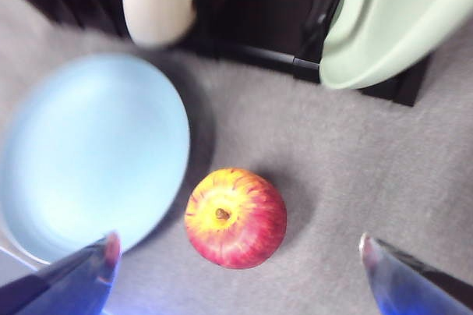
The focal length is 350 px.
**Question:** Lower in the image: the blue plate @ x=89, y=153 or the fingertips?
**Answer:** the fingertips

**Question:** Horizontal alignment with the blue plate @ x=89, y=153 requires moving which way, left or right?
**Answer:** left

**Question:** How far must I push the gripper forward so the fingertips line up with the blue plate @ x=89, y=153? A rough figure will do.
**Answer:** 8 in

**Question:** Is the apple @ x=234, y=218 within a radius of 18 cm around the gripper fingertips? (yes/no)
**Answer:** yes

